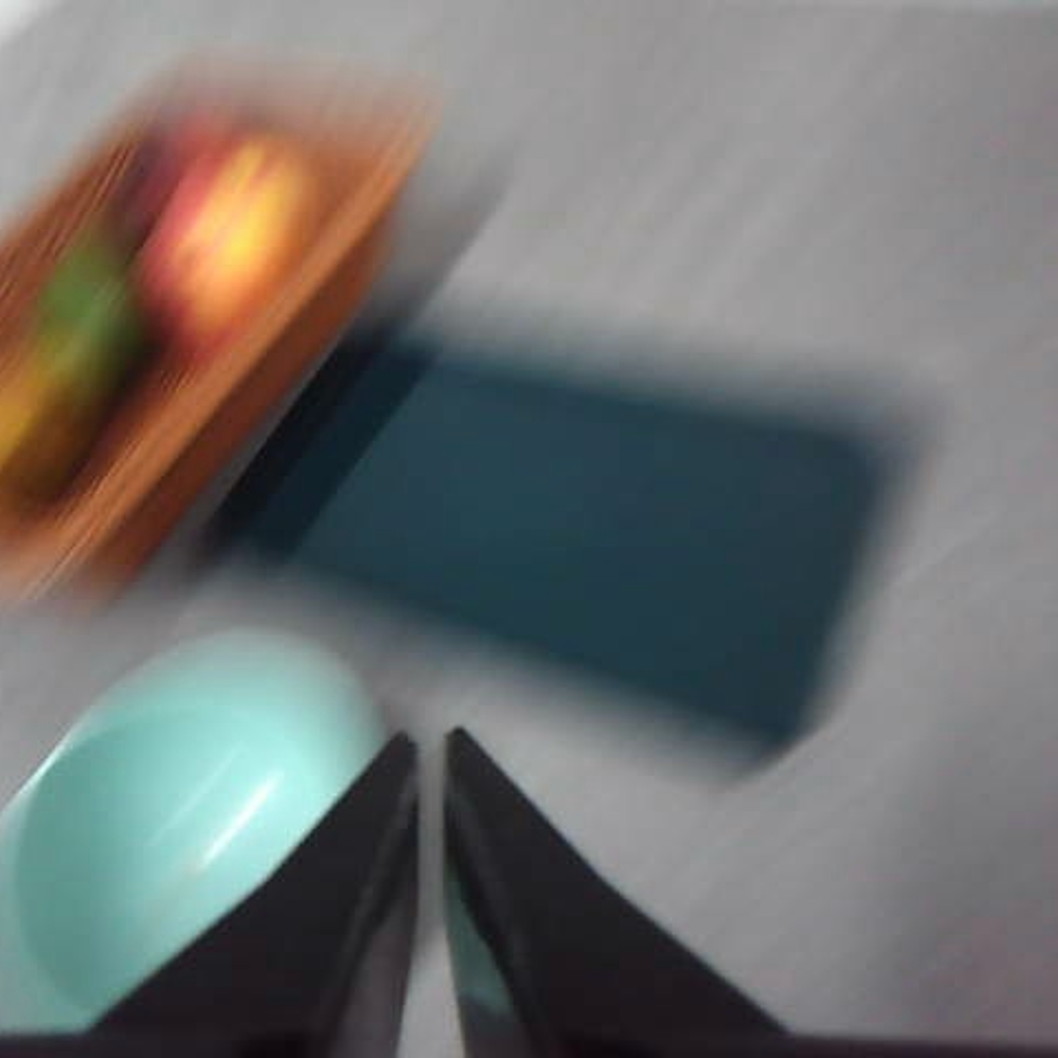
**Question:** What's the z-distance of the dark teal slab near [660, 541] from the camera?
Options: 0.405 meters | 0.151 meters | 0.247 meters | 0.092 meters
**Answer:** 0.405 meters

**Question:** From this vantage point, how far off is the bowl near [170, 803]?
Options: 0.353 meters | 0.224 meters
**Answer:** 0.353 meters

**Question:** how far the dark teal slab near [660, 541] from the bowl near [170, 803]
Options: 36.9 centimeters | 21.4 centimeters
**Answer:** 21.4 centimeters

